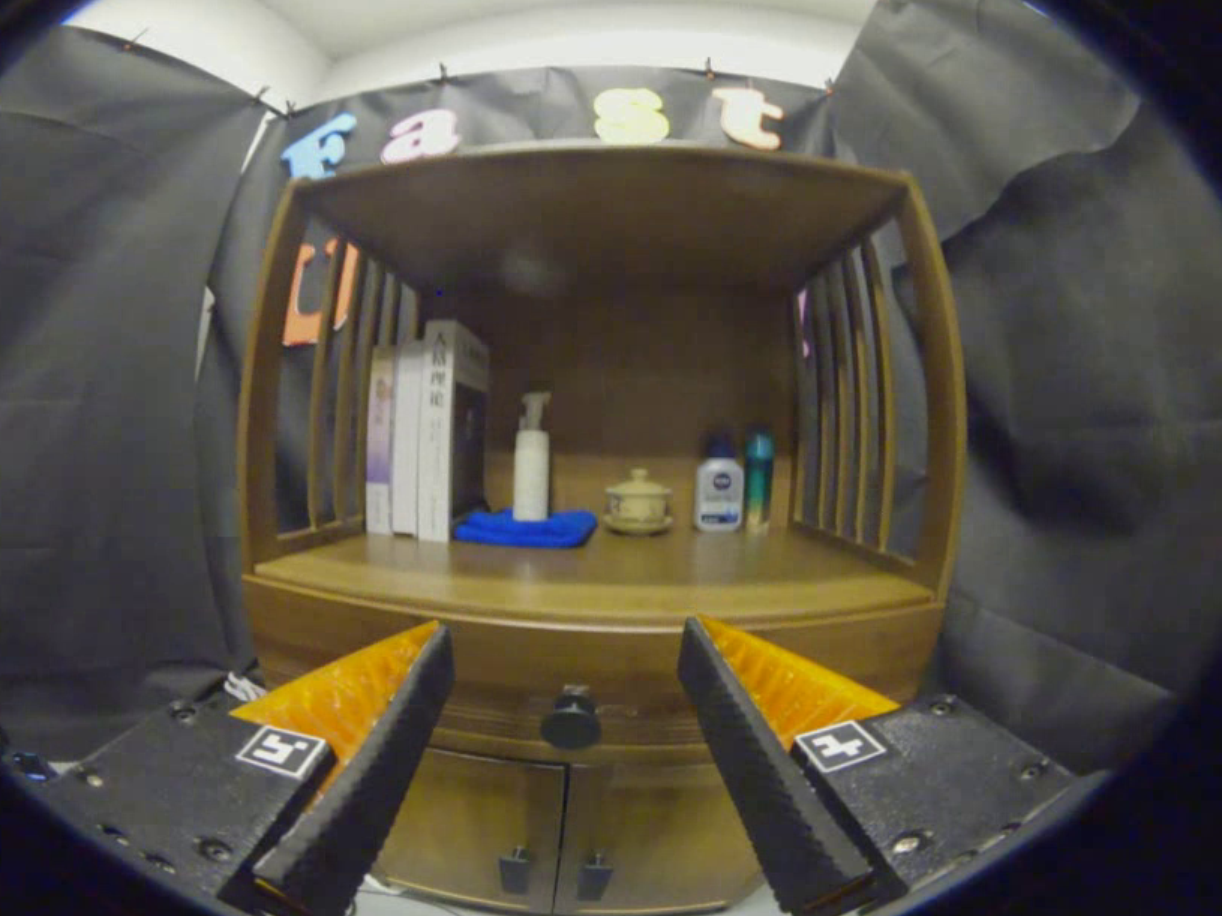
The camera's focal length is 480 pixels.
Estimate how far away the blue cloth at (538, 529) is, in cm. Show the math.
True span ≈ 16.1 cm
Edge pixels: (455, 529), (594, 529)
Span in pixels = 594 - 455 = 139 px
Depth = focal length * true span / span in pixels = 480 * 16.1 / 139 = 55.6 cm
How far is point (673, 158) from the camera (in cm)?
34.3
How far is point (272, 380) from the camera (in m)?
0.36
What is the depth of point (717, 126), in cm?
105.8
